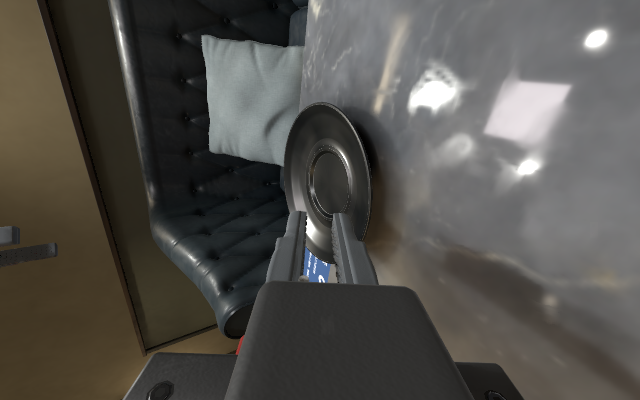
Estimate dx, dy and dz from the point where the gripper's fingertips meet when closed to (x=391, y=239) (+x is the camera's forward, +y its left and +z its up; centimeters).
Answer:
(3.2, -5.8, -1.6)

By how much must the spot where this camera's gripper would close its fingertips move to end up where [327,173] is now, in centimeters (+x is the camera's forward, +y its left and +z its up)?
(8.7, -0.8, 4.3)

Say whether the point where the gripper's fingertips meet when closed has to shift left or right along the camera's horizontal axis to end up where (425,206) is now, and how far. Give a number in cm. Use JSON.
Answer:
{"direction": "right", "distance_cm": 7.2}

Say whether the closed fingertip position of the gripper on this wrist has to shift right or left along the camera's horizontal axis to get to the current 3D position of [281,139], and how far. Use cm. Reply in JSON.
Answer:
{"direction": "left", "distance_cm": 13.9}

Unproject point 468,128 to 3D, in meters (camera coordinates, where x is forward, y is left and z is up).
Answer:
(0.139, -0.083, 0.040)

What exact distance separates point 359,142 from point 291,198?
146mm

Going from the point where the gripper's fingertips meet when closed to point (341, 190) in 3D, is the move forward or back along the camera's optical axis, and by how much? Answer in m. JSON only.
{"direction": "forward", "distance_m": 0.070}

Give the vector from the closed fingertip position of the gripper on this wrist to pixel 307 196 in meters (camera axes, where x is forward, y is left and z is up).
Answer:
(0.125, 0.014, 0.020)

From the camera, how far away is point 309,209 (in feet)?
0.954

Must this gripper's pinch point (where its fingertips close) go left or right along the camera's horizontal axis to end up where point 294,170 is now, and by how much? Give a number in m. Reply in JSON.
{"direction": "left", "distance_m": 0.030}

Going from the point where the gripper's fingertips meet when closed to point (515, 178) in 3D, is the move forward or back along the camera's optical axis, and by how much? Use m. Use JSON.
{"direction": "back", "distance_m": 0.045}

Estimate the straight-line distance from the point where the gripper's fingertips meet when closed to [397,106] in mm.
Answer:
100

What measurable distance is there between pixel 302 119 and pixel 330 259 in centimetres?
14.5

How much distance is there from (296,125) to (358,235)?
138mm

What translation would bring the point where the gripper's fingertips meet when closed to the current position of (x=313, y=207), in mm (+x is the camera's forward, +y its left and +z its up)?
(117, 7, 7)

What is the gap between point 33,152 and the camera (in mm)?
1929

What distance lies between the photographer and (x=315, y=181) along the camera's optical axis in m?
0.277

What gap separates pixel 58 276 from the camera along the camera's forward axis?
2383 millimetres

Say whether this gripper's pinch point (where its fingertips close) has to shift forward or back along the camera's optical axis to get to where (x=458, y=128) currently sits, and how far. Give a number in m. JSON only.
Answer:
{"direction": "back", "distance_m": 0.024}

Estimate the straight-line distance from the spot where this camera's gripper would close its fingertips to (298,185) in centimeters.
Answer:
13.9
